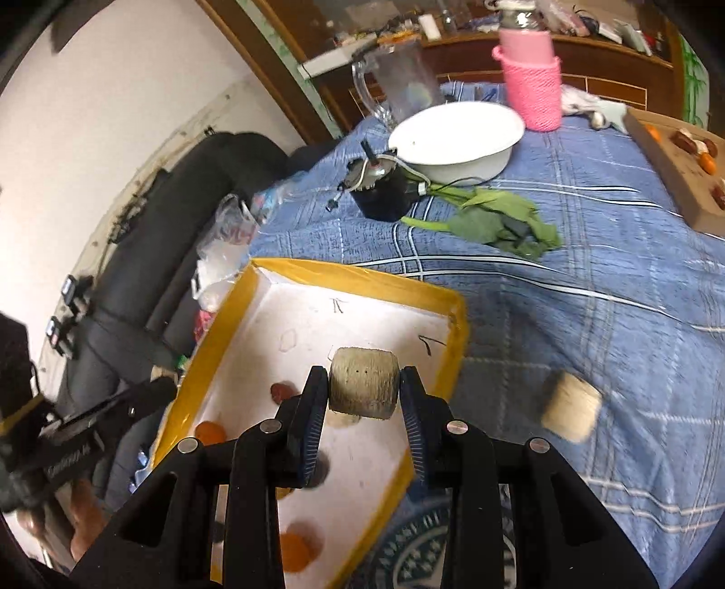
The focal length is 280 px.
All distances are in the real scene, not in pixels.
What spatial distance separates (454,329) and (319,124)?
1.332 m

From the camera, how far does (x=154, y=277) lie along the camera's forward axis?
0.740 meters

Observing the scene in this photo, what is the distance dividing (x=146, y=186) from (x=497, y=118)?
1184 mm

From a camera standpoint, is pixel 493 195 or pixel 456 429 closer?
pixel 456 429

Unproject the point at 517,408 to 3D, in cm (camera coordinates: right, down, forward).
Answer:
(10.1, 6.8, 14.9)

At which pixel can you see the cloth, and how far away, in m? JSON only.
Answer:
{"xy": [589, 254], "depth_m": 0.164}

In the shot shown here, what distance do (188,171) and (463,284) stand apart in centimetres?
101.9

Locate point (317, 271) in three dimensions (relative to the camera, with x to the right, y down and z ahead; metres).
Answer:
(-0.037, -0.027, 0.242)

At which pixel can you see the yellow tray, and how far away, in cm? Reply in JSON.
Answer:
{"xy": [358, 274], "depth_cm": 21.3}

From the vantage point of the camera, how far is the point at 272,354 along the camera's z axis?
0.258 metres

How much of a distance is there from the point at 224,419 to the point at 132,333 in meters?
0.754

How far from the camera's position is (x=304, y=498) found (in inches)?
6.82

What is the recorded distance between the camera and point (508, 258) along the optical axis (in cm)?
16.7

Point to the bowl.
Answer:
(458,150)

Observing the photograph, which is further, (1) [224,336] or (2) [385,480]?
(1) [224,336]

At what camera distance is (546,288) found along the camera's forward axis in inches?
6.04

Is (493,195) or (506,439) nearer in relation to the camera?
(506,439)

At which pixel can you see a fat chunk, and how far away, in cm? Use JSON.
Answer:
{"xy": [364, 382], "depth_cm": 11.4}

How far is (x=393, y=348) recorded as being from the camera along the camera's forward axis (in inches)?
8.23

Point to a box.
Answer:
[671, 181]

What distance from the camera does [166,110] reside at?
75.4 centimetres

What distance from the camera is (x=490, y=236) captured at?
19.3 cm
